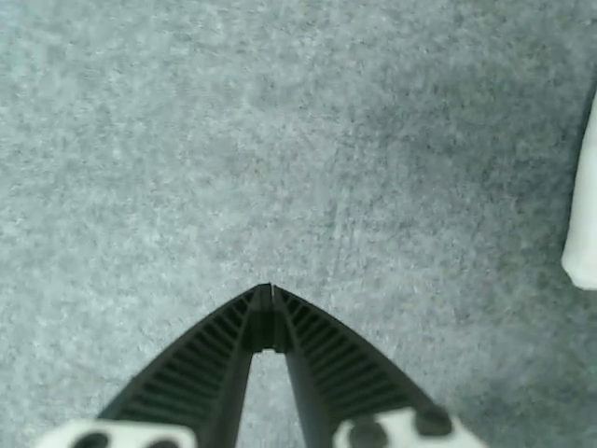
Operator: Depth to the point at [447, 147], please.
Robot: approximately 23.8 cm
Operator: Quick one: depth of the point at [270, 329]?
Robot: approximately 12.0 cm
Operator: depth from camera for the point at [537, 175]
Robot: approximately 23.6 cm
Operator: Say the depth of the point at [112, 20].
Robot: approximately 24.8 cm
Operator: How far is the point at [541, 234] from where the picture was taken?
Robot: approximately 24.0 cm
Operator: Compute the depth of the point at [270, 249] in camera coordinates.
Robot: approximately 25.3 cm
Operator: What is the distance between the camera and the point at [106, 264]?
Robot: approximately 26.3 cm
